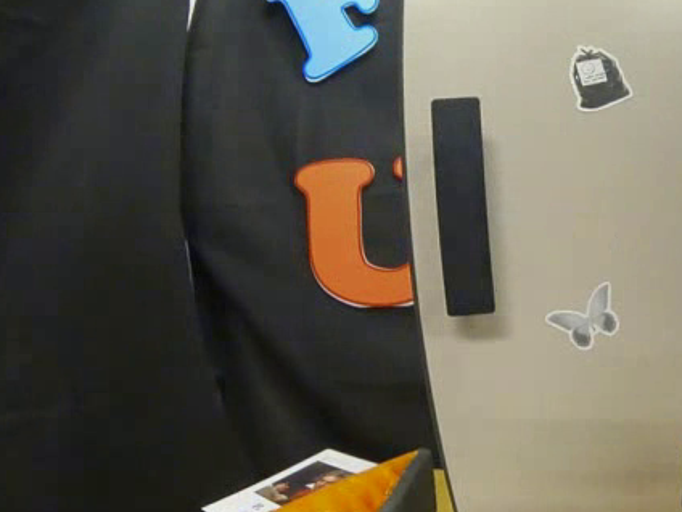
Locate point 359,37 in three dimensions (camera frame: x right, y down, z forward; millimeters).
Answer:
(4, -454, 897)

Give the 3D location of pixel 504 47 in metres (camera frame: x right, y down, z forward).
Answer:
(0.088, -0.141, 0.272)

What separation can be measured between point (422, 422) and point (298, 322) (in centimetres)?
29.9

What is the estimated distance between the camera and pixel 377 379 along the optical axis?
0.898 meters

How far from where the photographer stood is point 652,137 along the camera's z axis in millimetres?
260

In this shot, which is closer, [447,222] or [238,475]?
[447,222]

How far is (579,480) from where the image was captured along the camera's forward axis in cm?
28.9

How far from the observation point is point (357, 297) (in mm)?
900

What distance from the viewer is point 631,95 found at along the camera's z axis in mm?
260

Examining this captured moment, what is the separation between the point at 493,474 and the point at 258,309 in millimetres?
731

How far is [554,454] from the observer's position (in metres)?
0.290

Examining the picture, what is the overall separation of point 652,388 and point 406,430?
672 mm

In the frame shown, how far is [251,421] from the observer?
1042 mm

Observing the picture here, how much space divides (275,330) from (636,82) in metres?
0.826

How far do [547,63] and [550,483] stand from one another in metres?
0.309

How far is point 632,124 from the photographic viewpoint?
0.262 m

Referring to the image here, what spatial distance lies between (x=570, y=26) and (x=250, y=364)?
927 millimetres

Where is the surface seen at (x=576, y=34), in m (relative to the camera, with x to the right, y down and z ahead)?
(0.132, -0.156, 0.263)

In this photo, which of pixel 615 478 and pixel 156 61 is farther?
pixel 156 61

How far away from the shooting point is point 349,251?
90.2cm

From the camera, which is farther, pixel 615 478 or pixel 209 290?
pixel 209 290
